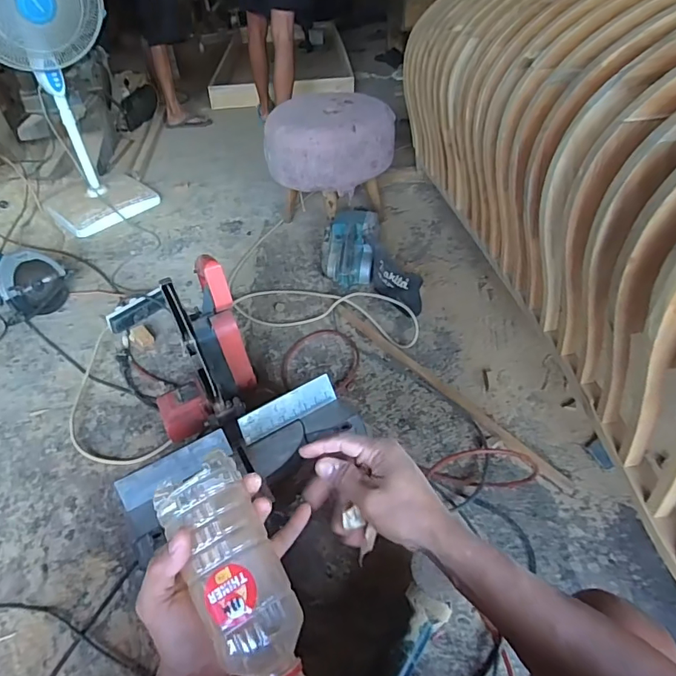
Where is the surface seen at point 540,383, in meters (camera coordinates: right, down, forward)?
(0.487, 0.108, 1.163)

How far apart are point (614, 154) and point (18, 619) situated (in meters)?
1.215

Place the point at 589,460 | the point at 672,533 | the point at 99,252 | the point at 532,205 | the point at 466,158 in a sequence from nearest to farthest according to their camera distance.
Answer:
the point at 672,533 < the point at 532,205 < the point at 589,460 < the point at 466,158 < the point at 99,252

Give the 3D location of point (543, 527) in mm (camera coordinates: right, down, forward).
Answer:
(386, 355, 923)

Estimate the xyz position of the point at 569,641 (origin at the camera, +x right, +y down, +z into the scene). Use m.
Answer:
(0.174, 0.228, 0.374)

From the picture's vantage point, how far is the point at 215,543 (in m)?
0.344

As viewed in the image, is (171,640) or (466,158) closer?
(171,640)

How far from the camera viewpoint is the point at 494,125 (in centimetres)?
95.0

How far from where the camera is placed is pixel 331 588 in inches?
33.64

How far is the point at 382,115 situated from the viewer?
1423 millimetres

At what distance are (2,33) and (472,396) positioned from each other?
167.3cm

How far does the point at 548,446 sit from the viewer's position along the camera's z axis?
1.038m

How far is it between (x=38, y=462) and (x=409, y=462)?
985mm

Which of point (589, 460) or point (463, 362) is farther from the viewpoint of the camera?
point (463, 362)

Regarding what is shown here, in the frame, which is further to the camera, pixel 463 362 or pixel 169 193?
pixel 169 193

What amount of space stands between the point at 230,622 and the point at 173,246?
153.0 cm

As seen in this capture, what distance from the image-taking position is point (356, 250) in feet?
4.759

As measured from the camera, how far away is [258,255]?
5.306 ft

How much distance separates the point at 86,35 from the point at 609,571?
191.8 centimetres

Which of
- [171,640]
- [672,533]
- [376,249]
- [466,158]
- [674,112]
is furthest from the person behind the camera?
[376,249]

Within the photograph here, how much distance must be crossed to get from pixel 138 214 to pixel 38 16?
2.194 ft

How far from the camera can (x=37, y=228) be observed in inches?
67.77

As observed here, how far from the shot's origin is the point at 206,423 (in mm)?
980
